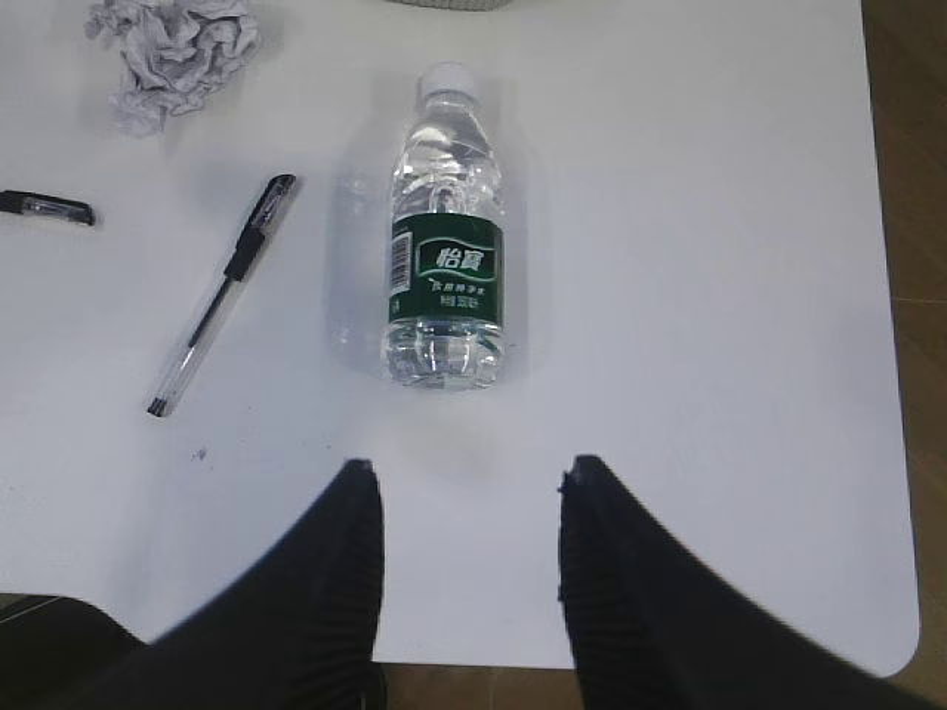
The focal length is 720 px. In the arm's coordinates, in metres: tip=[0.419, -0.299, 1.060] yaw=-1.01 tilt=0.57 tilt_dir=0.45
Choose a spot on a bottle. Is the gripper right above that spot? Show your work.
Bottle: at (446, 299)
Going straight down, the gripper lands at: (425, 443)
Error right in the image ~ 0.009 m
Error up in the image ~ 0.070 m
Image right, in the arm's axes = (cos(yaw), sin(yaw)) = (cos(-1.01), sin(-1.01)) = (0.532, -0.847)
Image up, in the arm's axes = (-sin(yaw), cos(yaw)) = (0.847, 0.532)
Move = error right * image right + error up * image up = 0.009 * (0.532, -0.847) + 0.070 * (0.847, 0.532) = (0.064, 0.030) m
Target = tip + move = (0.419, -0.299) + (0.064, 0.030) = (0.483, -0.269) m
Length of the move = sqrt(0.064**2 + 0.030**2) = 0.071 m
Lined up (within 0.02 m)? 0.071 >= 0.02, so no
